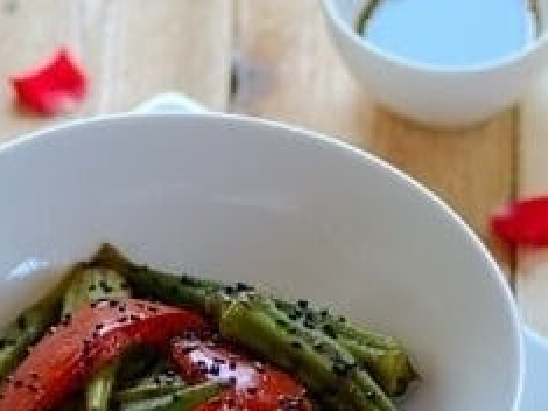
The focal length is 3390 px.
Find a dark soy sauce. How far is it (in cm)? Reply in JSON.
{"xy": [455, 10], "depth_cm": 96.4}
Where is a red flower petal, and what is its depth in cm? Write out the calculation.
Pixel: (52, 85)
Endpoints: (17, 96), (85, 73)
Size in the image = sqrt((85 - 17)**2 + (96 - 73)**2) = 72 px
True size ~ 2.0 cm
Distance = focal length * true size / size in the image = 3390 * 2.0 / 72 = 94.2 cm
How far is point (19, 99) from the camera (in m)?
0.960
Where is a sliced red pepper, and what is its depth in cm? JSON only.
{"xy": [61, 379], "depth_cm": 79.3}
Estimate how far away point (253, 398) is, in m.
0.783
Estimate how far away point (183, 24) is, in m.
0.983
